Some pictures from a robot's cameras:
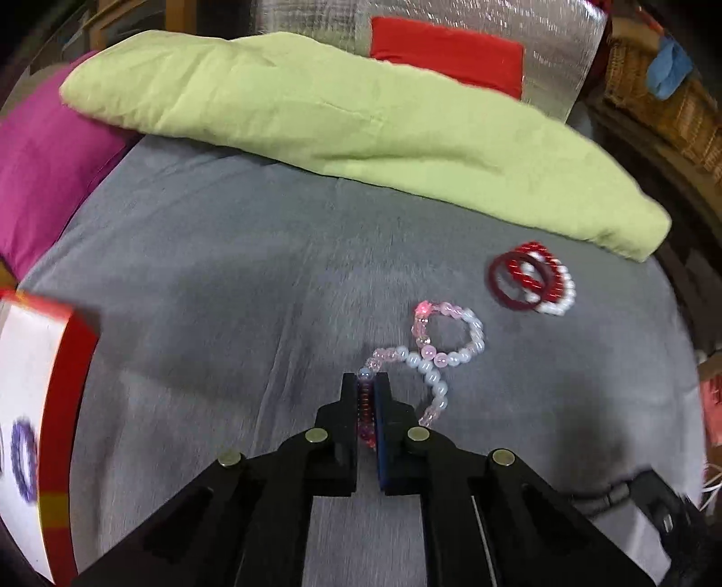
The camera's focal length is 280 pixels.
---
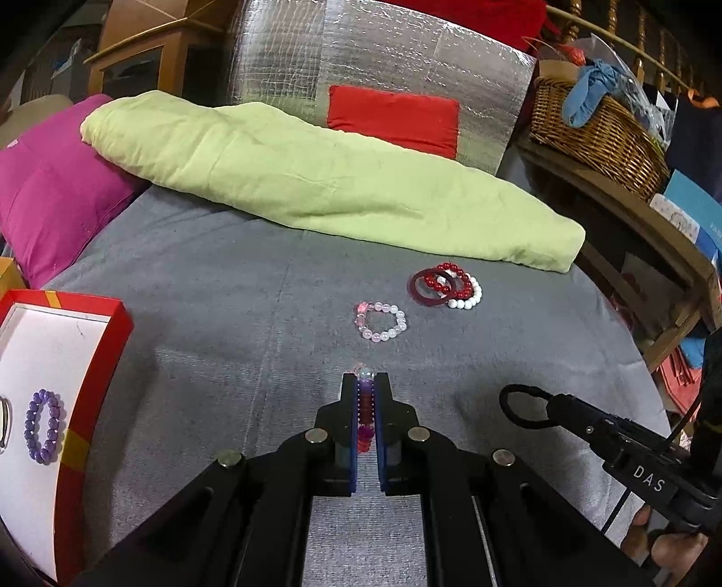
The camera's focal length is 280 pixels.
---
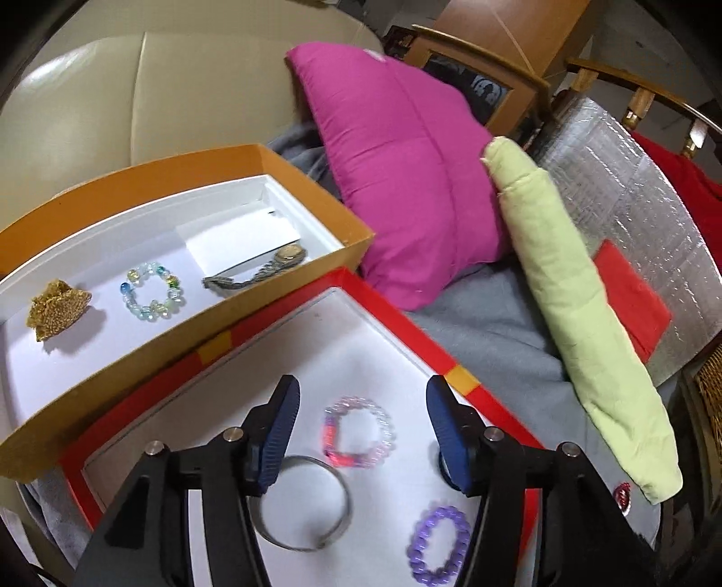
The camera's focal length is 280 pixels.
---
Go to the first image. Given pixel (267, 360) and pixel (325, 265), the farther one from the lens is pixel (325, 265).
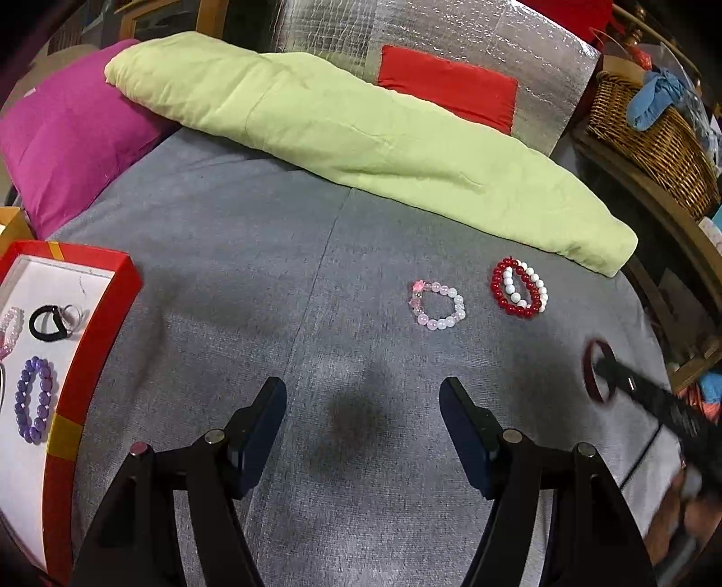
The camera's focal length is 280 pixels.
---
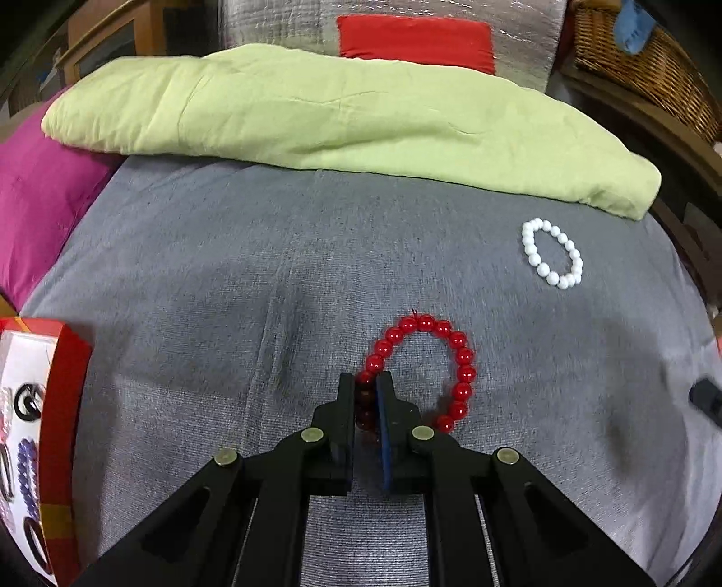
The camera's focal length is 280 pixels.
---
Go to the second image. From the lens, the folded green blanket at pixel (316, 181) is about 30.8 cm away.
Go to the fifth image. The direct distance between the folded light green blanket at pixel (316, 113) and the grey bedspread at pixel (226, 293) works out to 16.6 cm.
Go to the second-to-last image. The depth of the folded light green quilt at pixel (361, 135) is 24.8 cm.
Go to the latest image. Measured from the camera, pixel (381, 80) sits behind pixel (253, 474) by 12.5 cm.
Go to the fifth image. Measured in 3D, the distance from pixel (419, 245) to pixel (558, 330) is 10.7 cm.
